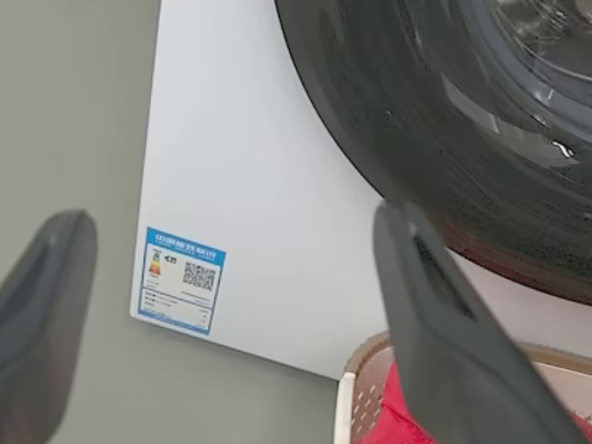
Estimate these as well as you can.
Q1. Which is further off, pixel [119, 154] or pixel [255, 305]?
A1. pixel [119, 154]

Q2. Compare pixel [346, 277] with the washer at [229, 72]: which one is closer to the camera?
A2. washer at [229, 72]

Q3. What is the depth value of pixel [249, 13]? [cm] Round it. Just the number.
A3. 41

Q4. If I drew a straight line from pixel [204, 330] to the washer at [229, 72], how long would it be? [cm] Round it. Just the number.
A4. 25

Q5. Pixel [204, 330] or pixel [191, 113], which one's closer?
A5. pixel [191, 113]

